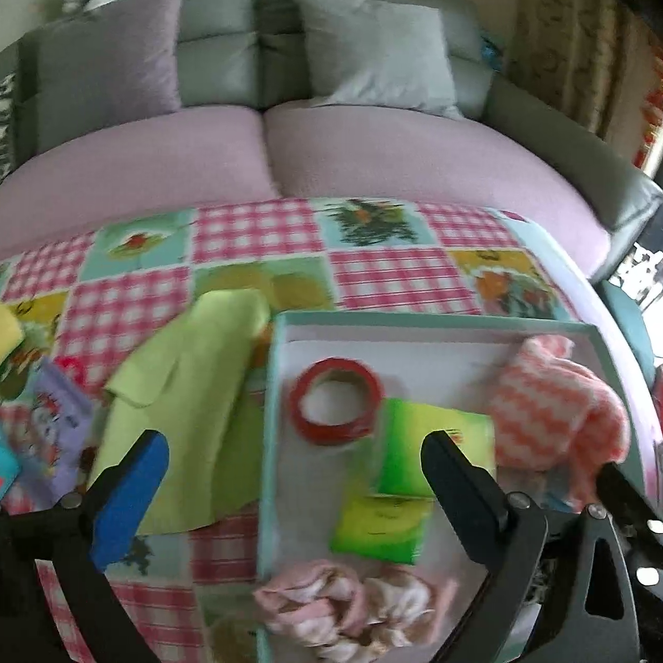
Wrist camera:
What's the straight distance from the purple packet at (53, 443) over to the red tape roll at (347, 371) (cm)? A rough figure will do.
Approx. 19 cm.
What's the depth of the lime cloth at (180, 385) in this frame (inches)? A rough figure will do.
Approx. 8 in.
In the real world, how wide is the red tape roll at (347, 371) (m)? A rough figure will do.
Approx. 0.06 m.
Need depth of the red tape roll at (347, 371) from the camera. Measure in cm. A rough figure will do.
Approx. 20 cm.
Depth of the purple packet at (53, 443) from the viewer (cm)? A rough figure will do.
Approx. 14 cm.
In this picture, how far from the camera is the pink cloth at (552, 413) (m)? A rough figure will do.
Approx. 0.13 m.
